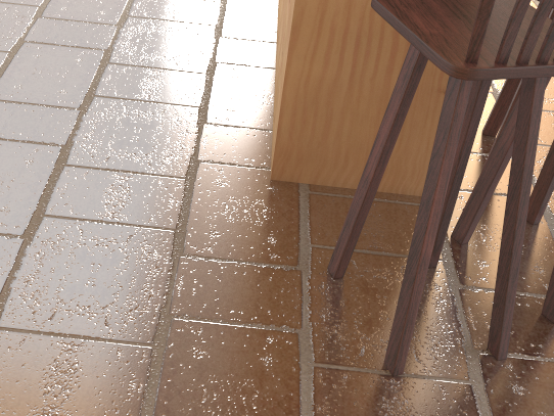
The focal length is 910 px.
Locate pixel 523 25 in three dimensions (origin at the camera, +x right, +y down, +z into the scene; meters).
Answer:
(0.57, -0.43, 2.14)

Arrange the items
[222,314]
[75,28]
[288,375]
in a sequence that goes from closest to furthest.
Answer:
[288,375]
[222,314]
[75,28]

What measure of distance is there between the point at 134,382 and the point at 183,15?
7.79ft

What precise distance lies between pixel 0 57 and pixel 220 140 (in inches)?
41.2

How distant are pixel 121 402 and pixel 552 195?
5.77 ft

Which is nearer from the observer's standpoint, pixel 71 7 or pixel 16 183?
pixel 16 183

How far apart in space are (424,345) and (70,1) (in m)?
2.56

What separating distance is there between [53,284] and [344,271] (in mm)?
829

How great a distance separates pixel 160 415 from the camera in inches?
84.1

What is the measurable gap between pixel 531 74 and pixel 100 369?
1.22 m

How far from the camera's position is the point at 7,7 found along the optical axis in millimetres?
4029

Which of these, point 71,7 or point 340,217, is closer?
point 340,217

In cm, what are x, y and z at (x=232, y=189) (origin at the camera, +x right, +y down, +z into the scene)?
(-15, -6, 299)

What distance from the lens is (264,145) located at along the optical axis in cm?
325

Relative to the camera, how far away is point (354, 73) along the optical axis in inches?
112

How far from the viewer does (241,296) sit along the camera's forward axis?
254cm

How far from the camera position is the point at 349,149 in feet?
9.84

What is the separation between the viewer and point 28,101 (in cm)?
332

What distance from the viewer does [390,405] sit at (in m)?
2.26

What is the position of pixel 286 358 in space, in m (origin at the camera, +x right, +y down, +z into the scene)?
(0.02, 0.39, 2.35)

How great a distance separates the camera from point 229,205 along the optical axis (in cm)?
290

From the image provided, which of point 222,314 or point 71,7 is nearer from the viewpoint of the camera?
point 222,314

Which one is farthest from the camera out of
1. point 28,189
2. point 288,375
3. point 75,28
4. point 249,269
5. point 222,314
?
point 75,28
